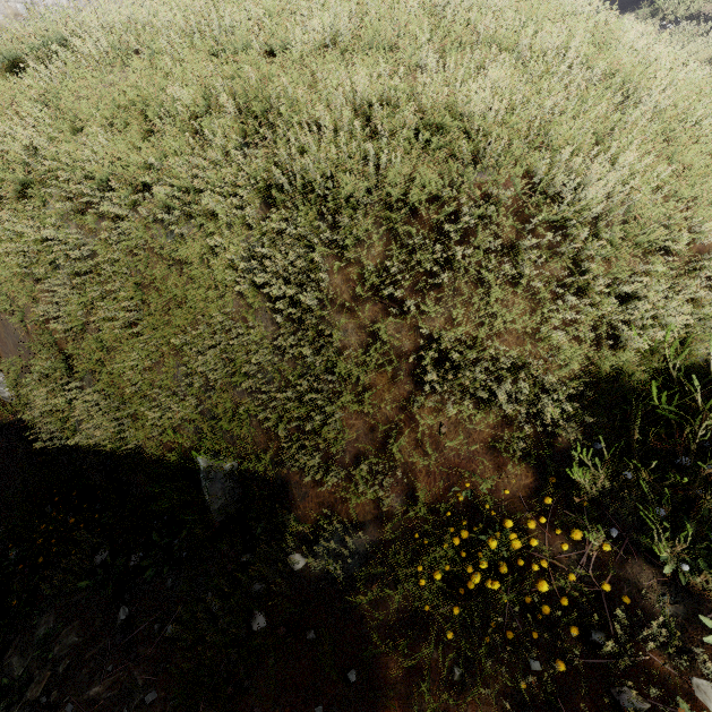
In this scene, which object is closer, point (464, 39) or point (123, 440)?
point (464, 39)

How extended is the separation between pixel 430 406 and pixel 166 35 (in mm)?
3603

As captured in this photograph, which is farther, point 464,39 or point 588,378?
point 464,39

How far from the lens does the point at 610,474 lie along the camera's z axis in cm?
224

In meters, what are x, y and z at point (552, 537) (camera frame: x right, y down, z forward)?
(1.15, 1.06, 2.12)

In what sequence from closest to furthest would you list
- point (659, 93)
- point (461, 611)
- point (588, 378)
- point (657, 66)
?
1. point (461, 611)
2. point (588, 378)
3. point (659, 93)
4. point (657, 66)

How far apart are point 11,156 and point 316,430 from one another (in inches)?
130

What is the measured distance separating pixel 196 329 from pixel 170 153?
1251 mm

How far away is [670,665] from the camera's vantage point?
164cm

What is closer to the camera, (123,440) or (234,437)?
(234,437)

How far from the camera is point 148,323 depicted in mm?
3034

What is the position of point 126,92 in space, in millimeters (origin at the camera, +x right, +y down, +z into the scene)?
(-1860, -2130, 2919)

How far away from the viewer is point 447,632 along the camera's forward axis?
191 cm

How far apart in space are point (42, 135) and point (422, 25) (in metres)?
3.02

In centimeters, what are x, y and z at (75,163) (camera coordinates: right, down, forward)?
(-220, -150, 282)

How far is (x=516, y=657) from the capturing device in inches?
71.5

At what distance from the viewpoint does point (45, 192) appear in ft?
9.18

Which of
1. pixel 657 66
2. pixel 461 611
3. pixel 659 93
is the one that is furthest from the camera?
pixel 657 66

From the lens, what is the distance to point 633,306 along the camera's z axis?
2131 millimetres

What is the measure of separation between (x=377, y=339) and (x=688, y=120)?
2344mm

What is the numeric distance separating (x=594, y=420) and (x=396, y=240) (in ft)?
5.58

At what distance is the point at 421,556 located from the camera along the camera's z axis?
2208 mm

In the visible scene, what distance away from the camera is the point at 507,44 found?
8.41ft
